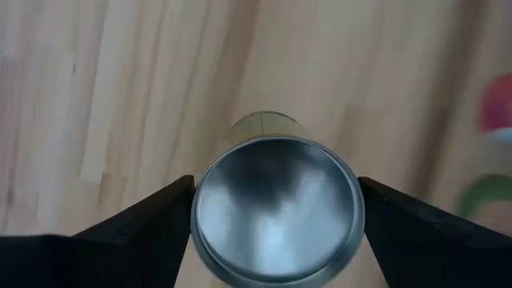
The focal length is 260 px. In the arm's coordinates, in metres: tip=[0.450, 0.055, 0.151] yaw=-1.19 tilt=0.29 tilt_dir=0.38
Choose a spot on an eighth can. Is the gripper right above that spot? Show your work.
Eighth can: at (276, 210)
Where the gripper would land: (281, 191)
Offset right in the image ≈ -0.002 m
Offset up in the image ≈ -0.006 m
Image right, in the arm's axes = (cos(yaw), sin(yaw)) = (cos(-1.19), sin(-1.19)) = (0.372, -0.928)
Image up, in the arm's axes = (-sin(yaw), cos(yaw)) = (0.928, 0.372)
Move = offset right · image right + offset up · image up = -0.002 · (0.372, -0.928) + (-0.006) · (0.928, 0.372) = (-0.006, 0.000) m
New position = tip + move = (0.450, 0.055) + (-0.006, 0.000) = (0.444, 0.055) m
Distance to move = √((-0.006)² + 0.000²) = 0.006 m
Lined up (within 0.02 m)? 0.006 < 0.02, so yes
